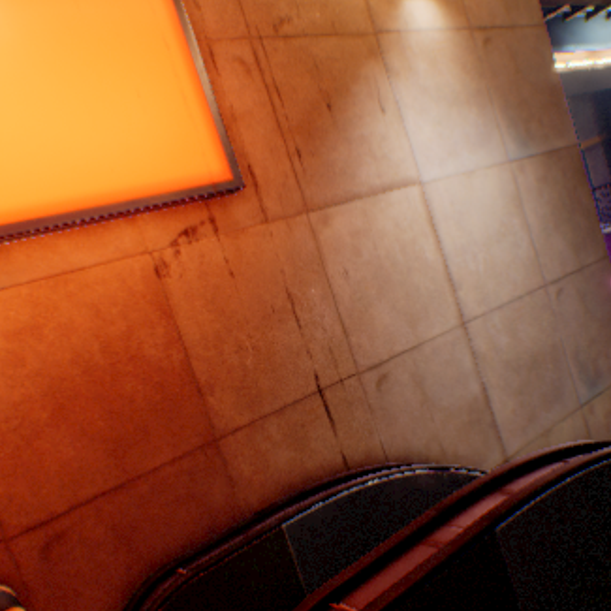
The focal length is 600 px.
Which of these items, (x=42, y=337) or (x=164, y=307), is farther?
(x=164, y=307)

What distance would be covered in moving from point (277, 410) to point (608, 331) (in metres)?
5.02

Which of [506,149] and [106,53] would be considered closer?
[106,53]

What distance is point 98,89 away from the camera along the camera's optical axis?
168 inches

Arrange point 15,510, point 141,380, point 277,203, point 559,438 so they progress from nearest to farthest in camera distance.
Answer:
point 15,510
point 141,380
point 277,203
point 559,438

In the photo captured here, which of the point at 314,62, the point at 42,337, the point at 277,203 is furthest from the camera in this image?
the point at 314,62

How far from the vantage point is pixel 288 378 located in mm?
4943

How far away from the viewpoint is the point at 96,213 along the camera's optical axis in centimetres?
411

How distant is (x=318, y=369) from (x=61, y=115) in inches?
106

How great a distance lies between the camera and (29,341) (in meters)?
3.91

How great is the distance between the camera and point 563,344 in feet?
23.3

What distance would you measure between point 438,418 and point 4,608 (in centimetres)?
400

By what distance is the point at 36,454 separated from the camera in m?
3.81

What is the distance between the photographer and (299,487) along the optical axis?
4.83 m

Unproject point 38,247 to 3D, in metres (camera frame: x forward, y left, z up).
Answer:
(4.05, 1.77, 0.37)

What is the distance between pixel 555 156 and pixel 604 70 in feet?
101

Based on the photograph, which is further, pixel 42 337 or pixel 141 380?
pixel 141 380

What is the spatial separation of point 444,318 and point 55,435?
381 cm

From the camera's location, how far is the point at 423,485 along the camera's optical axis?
4906 mm

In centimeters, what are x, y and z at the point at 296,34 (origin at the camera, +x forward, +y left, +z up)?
(557, 8, 238)

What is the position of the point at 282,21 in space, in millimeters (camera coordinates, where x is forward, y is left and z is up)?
(5511, 194, 2468)

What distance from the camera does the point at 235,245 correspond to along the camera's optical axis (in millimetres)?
4878

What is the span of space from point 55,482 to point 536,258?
18.5 ft
